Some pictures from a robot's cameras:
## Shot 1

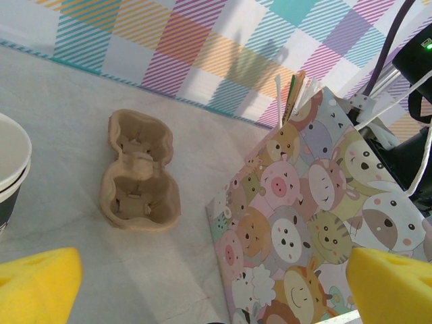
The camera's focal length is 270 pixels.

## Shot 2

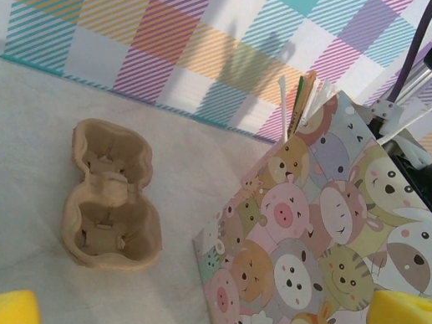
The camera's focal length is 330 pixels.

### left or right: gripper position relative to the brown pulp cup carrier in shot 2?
right

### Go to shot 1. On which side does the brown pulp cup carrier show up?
left

